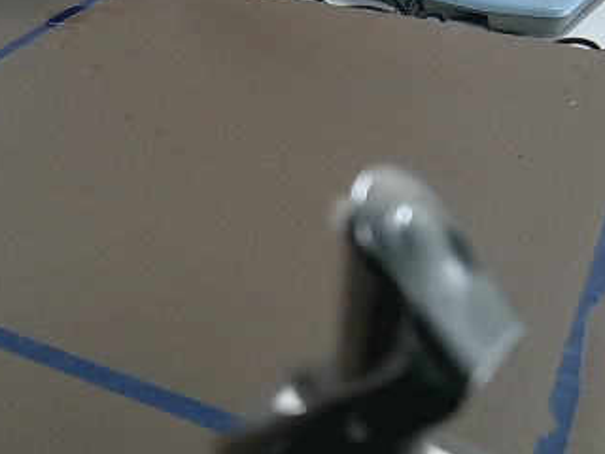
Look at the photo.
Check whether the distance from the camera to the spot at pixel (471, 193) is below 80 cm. Yes
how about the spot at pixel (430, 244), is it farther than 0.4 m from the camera No
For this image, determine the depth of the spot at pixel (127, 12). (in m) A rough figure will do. It's 0.65 m away.
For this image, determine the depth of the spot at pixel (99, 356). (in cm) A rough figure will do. 35 cm, roughly.
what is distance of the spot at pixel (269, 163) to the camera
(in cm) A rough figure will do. About 48 cm from the camera.
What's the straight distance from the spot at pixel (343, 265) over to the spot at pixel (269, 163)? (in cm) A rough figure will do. I get 10 cm.
